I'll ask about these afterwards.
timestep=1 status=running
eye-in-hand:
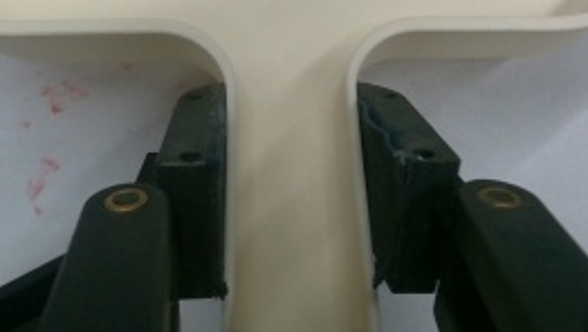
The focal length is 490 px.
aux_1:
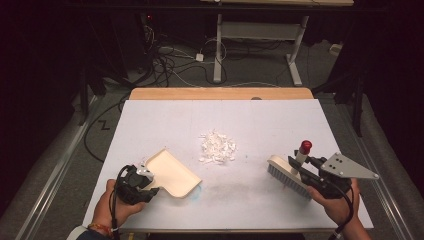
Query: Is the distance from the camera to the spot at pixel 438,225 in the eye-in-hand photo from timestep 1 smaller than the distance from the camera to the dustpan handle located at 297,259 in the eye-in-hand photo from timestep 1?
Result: Yes
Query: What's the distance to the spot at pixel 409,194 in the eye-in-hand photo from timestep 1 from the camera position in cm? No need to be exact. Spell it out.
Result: Seven centimetres
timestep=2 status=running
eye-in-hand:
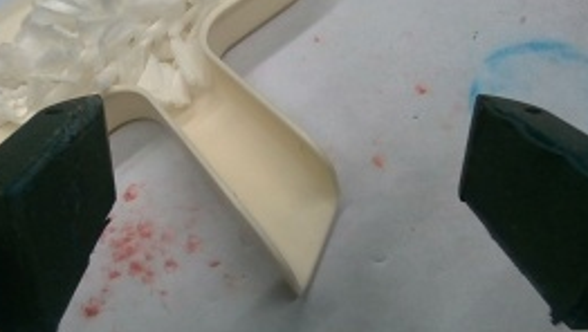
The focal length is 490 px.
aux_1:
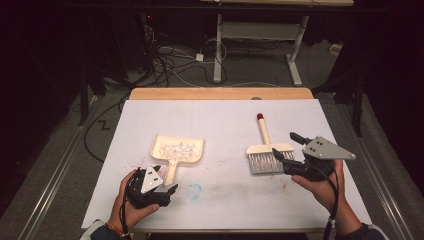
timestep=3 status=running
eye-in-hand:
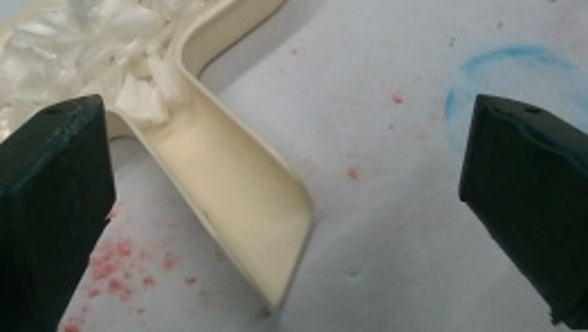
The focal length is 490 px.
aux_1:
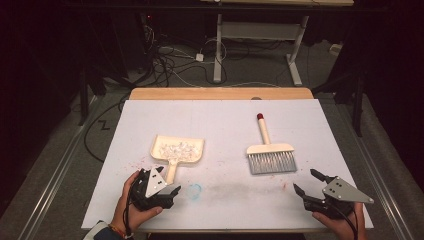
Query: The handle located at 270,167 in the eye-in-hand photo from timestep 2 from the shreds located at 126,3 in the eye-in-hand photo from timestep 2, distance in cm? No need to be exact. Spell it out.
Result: Eight centimetres
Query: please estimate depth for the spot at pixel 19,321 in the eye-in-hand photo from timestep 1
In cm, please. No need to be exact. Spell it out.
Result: Six centimetres
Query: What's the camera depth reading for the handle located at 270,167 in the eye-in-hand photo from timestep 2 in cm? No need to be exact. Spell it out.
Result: Fifteen centimetres
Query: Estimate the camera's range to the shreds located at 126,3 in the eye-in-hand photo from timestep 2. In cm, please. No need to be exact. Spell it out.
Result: Sixteen centimetres
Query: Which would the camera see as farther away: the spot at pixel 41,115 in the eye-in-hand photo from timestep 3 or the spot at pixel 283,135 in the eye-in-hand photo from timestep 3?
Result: The spot at pixel 283,135 in the eye-in-hand photo from timestep 3
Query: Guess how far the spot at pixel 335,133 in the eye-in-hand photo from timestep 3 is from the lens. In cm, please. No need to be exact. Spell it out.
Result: Sixteen centimetres
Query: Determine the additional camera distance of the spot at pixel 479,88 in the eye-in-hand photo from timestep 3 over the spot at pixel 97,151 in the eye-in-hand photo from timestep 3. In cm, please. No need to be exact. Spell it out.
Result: Six centimetres
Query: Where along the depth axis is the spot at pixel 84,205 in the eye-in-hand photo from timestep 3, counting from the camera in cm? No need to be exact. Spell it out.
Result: Nine centimetres
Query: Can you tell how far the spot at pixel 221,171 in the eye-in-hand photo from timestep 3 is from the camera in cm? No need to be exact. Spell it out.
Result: Sixteen centimetres
